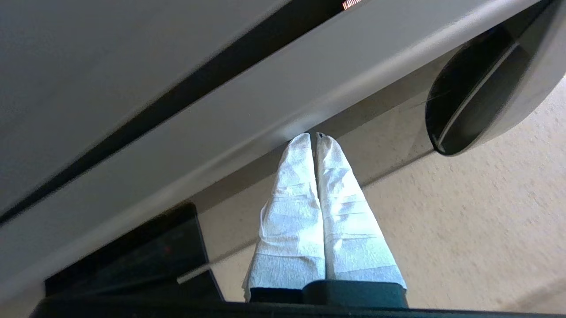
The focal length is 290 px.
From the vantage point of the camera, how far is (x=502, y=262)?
299 millimetres

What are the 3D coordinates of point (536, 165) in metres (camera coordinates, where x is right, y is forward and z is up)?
(0.265, 0.303, -0.005)

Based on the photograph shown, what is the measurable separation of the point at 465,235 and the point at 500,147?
10.4 cm

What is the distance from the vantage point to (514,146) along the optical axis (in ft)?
1.024

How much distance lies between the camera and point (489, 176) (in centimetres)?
31.4

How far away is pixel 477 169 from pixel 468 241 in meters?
0.080

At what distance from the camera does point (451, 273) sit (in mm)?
310

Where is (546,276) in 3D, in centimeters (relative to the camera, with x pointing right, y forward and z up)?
(26.0, 28.7, -11.6)

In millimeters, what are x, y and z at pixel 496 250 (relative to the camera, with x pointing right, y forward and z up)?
(221, 302, -95)

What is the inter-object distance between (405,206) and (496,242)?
9.6 cm

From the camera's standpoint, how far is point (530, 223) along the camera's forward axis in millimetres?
297

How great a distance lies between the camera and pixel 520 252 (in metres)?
0.296

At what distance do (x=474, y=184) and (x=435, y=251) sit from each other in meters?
0.087

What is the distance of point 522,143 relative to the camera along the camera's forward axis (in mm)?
310

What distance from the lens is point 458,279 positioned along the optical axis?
12.11 inches

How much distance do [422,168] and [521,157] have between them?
99 millimetres

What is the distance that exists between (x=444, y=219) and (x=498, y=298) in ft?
0.299

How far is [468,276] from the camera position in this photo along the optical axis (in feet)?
1.003
